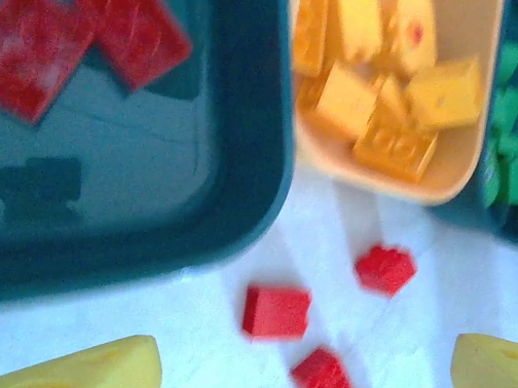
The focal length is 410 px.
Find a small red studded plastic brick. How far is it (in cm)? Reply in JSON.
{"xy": [274, 310], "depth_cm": 24.9}
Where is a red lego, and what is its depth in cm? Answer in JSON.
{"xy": [142, 40], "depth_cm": 19.6}
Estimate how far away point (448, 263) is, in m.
0.368
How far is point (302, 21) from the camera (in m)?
0.239
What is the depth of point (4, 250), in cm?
18.2
